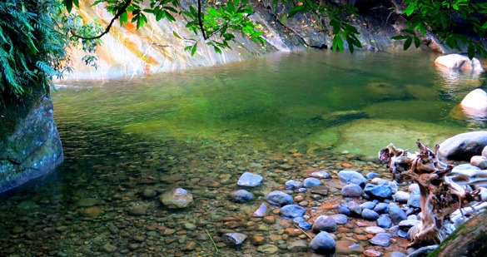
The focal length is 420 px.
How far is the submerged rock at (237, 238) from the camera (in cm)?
360.7
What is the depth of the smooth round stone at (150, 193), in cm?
447.7
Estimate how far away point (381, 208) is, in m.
4.07
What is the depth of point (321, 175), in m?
5.00
